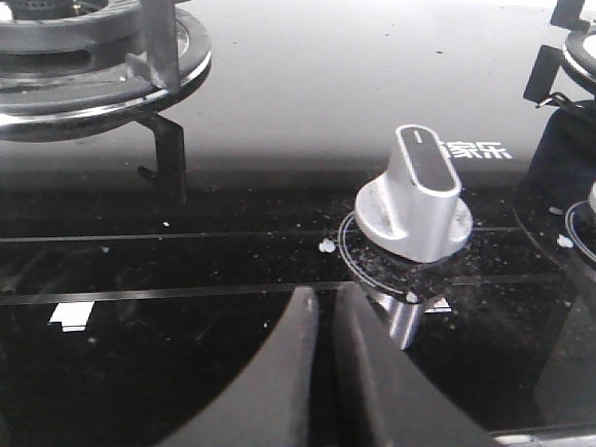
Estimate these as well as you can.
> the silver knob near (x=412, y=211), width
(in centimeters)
3.8 centimeters
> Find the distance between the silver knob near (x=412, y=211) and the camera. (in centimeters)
16.6 centimeters
